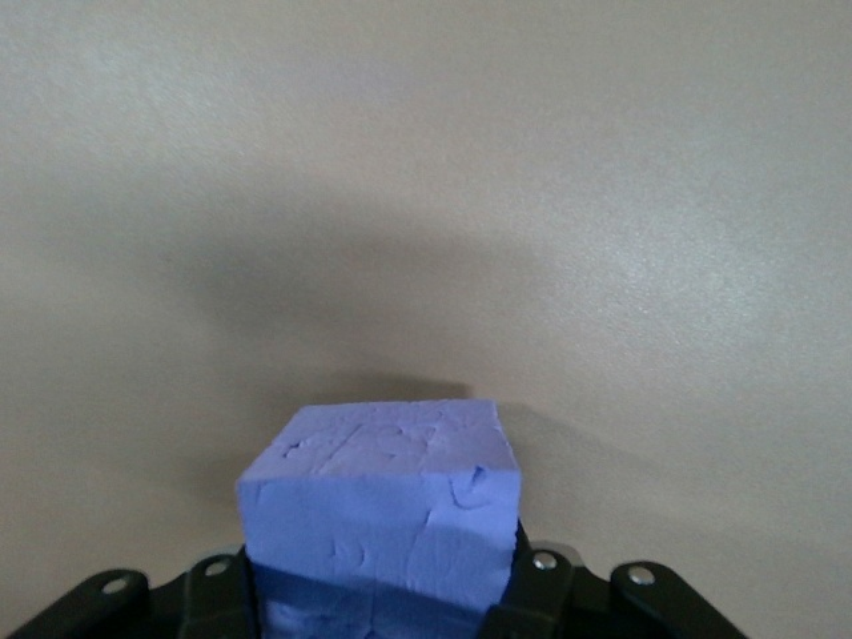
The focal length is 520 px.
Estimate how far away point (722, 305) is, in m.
0.171
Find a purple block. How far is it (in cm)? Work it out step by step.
Location: (380, 506)
Edges: (242, 519), (517, 519)
Span in pixels = 517 - 242 = 275 px
Real span ≈ 6.0 cm
Depth = focal length × real span / span in pixels = 520 × 6.0 / 275 = 11.3 cm
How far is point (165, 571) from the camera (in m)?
0.203
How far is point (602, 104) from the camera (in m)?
0.166
